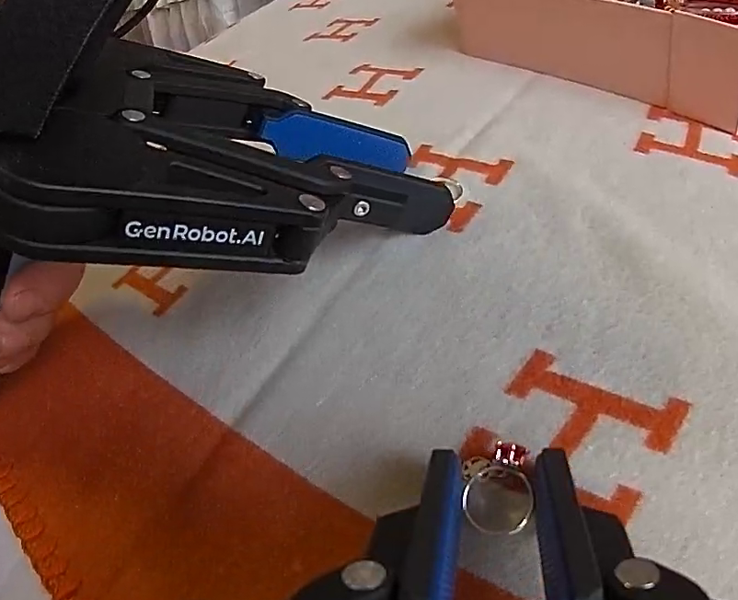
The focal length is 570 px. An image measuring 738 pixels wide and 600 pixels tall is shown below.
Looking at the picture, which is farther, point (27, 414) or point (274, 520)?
point (27, 414)

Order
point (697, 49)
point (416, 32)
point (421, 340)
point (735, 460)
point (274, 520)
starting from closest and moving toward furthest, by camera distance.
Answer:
point (735, 460), point (274, 520), point (421, 340), point (697, 49), point (416, 32)

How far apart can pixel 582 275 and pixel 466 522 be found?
0.274 feet

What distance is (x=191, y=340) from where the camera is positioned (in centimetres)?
19.0

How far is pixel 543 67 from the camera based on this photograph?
0.845ft

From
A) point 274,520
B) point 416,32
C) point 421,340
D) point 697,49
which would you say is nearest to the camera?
point 274,520

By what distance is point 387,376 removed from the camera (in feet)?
0.511

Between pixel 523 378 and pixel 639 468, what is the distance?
0.040m

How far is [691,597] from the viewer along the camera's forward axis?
61 millimetres

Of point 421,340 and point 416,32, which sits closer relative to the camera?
point 421,340

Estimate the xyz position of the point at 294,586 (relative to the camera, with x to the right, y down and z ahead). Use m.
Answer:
(-0.021, 0.067, 0.121)

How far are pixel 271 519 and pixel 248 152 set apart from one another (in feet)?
0.305

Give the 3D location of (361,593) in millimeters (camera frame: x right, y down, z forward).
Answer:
(-3, 42, 75)

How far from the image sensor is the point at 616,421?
0.126 m

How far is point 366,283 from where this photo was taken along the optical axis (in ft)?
0.605

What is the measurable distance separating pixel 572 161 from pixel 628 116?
0.045 metres

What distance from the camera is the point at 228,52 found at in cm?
41.5

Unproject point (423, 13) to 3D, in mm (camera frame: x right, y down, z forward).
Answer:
(30, -206, 368)

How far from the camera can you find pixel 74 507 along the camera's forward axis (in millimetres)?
154

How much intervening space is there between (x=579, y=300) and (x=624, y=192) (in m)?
0.055

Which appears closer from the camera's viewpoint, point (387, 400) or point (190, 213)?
point (190, 213)

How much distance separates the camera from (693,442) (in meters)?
0.115

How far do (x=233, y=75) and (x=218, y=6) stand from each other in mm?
1546
